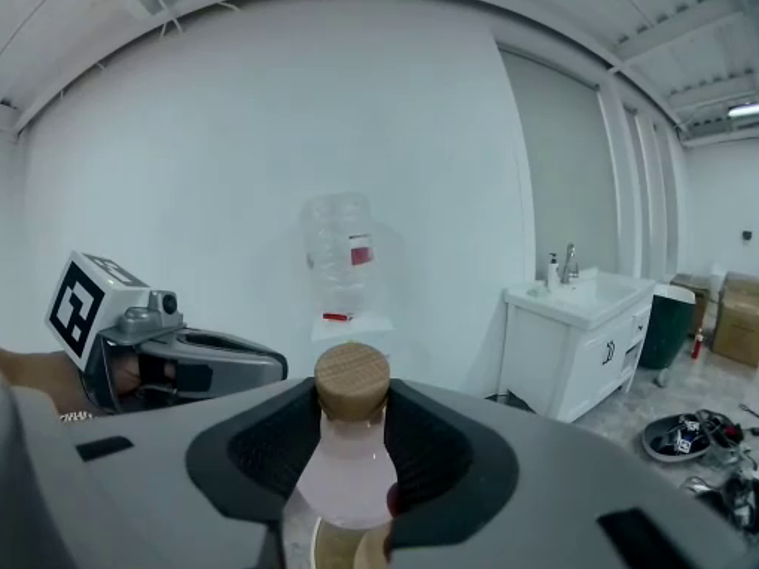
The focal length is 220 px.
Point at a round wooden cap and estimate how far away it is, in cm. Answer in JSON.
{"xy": [351, 379], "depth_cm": 9.4}
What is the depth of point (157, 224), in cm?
91.9
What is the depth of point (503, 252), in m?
1.110
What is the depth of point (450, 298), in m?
1.111
